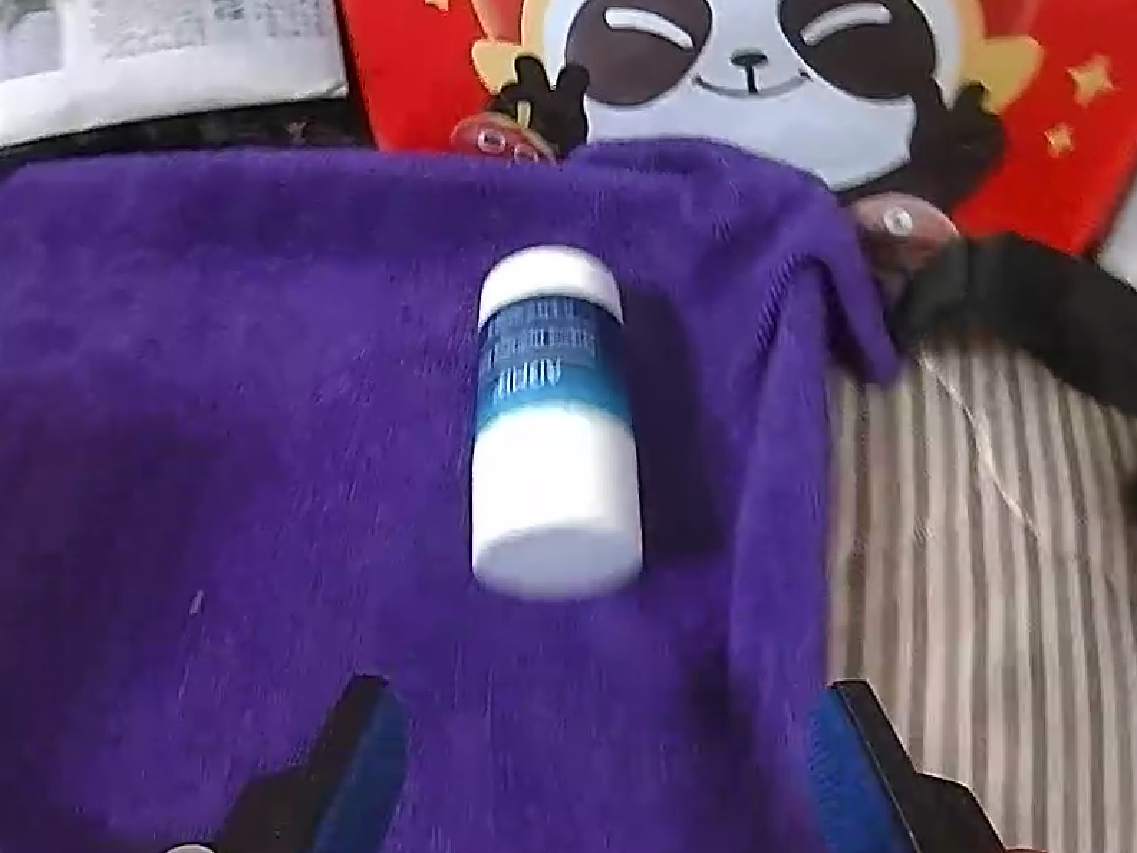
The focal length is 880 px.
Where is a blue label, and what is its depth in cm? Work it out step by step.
Position in the image: (537, 353)
Edges: (479, 365), (619, 359)
Size in pixels = √((619 − 479)² + (365 − 359)²) = 140 px
Real size ≈ 3.2 cm
Distance = focal length × real size / size in pixels = 880 × 3.2 / 140 = 20.1 cm
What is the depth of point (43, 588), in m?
0.20
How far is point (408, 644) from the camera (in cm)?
19.4
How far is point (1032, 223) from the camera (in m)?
0.23
